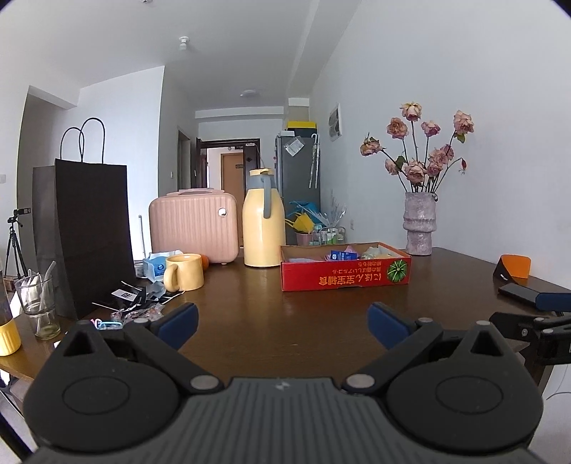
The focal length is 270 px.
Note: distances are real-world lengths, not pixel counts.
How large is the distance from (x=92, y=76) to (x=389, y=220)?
12.183 ft

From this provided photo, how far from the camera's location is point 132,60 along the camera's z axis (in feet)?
7.17

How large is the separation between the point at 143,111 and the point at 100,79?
93.2 cm

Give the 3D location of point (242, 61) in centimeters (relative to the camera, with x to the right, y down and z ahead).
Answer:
(-50.7, -215.7, 269.7)

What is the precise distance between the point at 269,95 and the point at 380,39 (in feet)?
9.52

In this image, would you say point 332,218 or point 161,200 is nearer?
point 161,200

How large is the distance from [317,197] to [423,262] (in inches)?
106.80

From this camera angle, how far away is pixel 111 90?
2.46 meters

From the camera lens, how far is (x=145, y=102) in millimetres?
2560

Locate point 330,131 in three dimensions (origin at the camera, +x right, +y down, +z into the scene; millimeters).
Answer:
(498, -1154, 2682)

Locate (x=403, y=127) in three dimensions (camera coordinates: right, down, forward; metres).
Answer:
(0.389, -0.364, 0.756)

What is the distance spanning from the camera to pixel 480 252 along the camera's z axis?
0.80m

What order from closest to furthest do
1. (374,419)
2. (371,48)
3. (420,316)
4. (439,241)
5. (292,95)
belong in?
(374,419), (420,316), (439,241), (371,48), (292,95)

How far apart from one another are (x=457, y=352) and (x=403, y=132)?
2.839ft

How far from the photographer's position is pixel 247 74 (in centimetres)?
307.8

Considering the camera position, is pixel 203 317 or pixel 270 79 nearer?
pixel 203 317

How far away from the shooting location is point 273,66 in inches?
112.98

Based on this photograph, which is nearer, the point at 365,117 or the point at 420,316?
the point at 420,316

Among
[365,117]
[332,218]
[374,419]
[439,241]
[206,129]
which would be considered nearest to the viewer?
[374,419]

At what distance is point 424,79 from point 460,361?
1385mm

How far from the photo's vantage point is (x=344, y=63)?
203.7cm

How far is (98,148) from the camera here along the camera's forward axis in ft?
8.40

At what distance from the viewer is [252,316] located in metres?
0.48
